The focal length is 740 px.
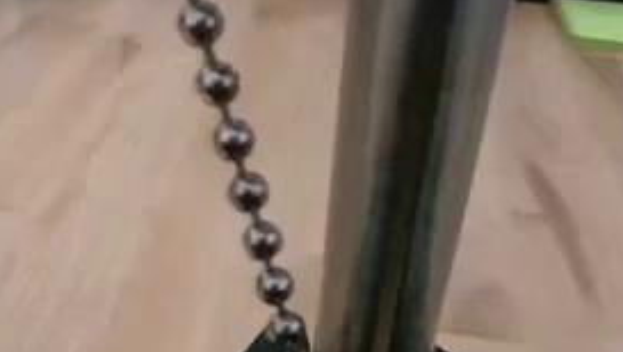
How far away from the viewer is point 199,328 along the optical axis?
0.214 metres

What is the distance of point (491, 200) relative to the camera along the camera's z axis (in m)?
0.286

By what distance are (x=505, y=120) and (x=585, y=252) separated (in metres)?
0.096

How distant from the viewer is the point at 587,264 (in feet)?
0.843

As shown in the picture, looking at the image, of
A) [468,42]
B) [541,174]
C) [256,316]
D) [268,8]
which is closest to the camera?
[468,42]

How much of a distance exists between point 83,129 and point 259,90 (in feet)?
0.300

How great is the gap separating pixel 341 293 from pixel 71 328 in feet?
0.525

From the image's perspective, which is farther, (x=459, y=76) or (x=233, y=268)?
(x=233, y=268)

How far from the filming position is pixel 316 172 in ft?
0.974

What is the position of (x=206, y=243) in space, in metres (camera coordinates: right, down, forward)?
(-0.035, 0.023, 0.246)

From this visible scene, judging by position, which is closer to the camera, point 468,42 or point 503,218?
point 468,42

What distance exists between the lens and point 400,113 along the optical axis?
59mm

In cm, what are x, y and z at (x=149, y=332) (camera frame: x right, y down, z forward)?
(-4.7, 4.5, 21.0)

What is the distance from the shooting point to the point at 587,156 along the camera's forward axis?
31.7 centimetres

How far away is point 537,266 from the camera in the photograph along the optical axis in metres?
0.254

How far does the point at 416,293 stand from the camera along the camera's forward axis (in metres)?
0.066

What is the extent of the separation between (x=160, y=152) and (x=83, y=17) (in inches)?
5.54

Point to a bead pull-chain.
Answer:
(233, 156)
